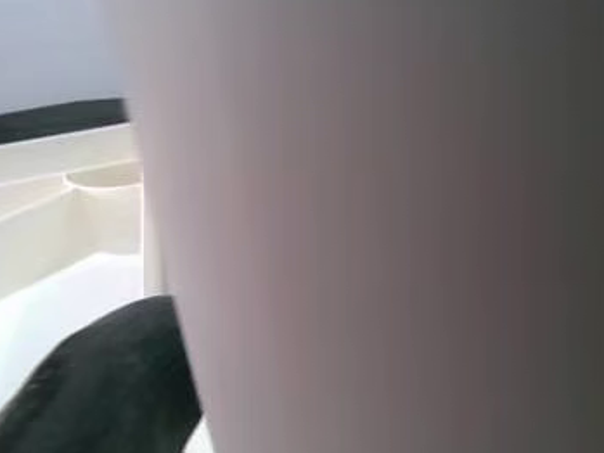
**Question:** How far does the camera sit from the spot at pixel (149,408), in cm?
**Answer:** 7.0 cm

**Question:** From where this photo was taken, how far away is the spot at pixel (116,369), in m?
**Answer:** 0.070 m

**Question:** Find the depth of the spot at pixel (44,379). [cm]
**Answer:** 7.0 cm

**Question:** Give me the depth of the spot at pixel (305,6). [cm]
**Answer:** 4.2 cm

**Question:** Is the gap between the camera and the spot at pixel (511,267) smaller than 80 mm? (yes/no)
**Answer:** yes

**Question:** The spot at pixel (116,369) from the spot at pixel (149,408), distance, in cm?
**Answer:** 0.5 cm

